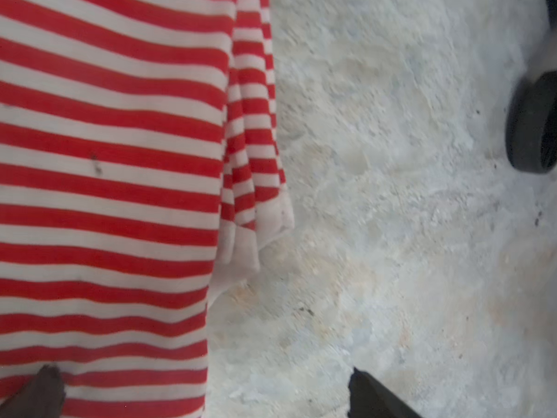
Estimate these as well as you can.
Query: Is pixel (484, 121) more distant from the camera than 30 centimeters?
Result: No
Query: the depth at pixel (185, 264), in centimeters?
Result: 10 centimeters
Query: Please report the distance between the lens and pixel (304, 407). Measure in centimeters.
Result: 16 centimeters
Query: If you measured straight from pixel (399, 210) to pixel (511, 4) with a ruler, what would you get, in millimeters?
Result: 123 millimeters
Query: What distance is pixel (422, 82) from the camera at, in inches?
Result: 7 inches
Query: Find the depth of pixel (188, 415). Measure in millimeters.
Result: 109 millimeters
